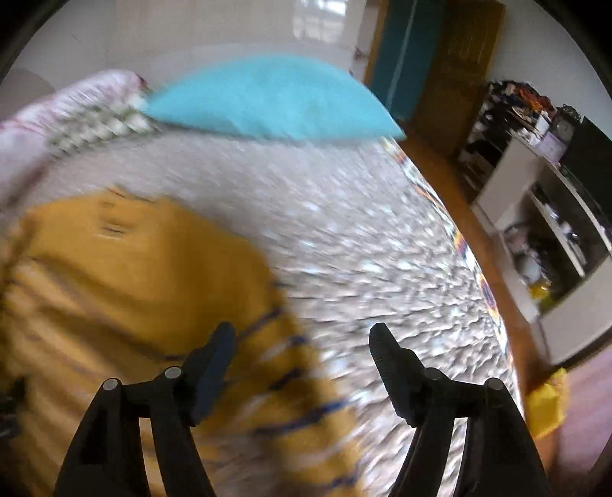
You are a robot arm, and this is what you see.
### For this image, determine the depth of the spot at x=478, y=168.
It's roughly 149.7cm from the lens.

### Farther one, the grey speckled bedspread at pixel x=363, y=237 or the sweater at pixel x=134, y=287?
The grey speckled bedspread is further away.

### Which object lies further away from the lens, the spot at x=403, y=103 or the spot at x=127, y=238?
The spot at x=403, y=103 is farther.

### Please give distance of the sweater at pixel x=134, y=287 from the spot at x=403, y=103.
Roughly 329.3cm in a straight line.

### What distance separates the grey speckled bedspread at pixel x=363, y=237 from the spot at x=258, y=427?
I get 19.6cm.

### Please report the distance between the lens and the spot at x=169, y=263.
The camera is 17.8cm from the spot at x=169, y=263.

